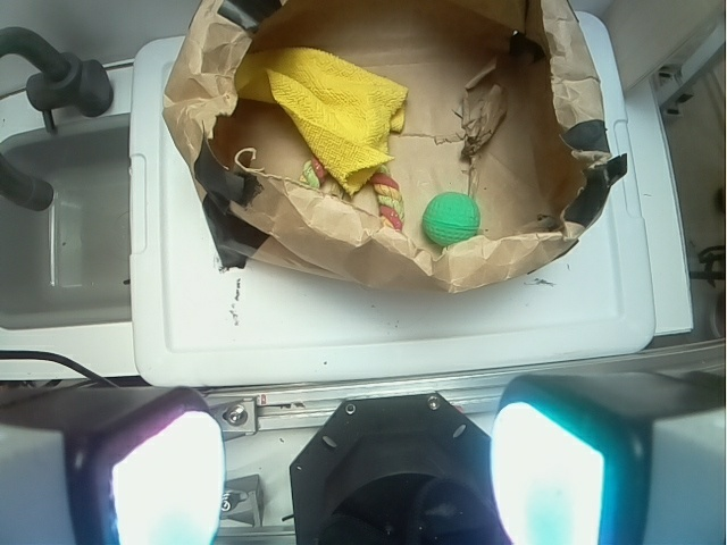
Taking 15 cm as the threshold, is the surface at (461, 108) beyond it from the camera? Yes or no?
yes
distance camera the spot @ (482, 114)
around 28.7 cm
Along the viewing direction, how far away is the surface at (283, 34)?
around 26.9 cm
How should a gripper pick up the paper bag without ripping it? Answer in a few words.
Grip the rim gently
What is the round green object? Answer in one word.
Ball
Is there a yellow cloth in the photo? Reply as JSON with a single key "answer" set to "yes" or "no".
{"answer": "yes"}
